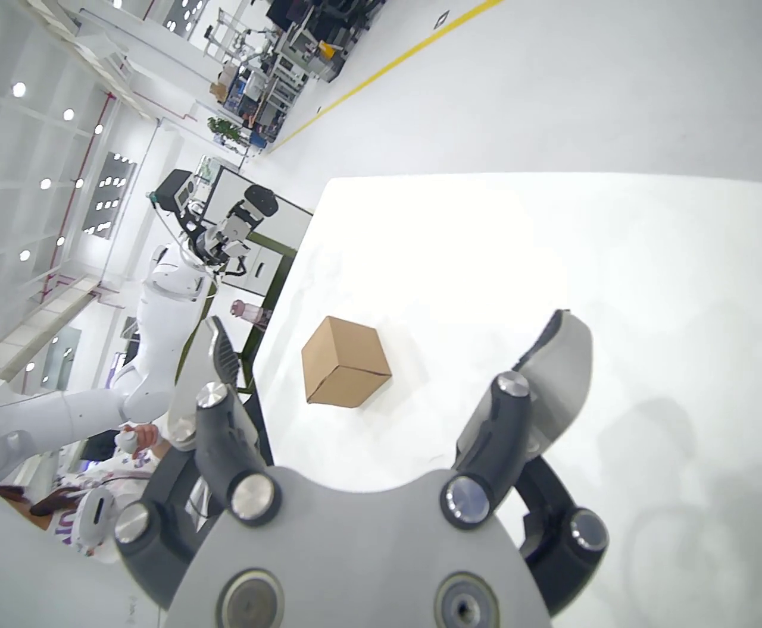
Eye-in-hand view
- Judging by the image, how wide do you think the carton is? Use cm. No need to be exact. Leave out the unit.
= 12
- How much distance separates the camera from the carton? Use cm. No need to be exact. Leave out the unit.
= 33
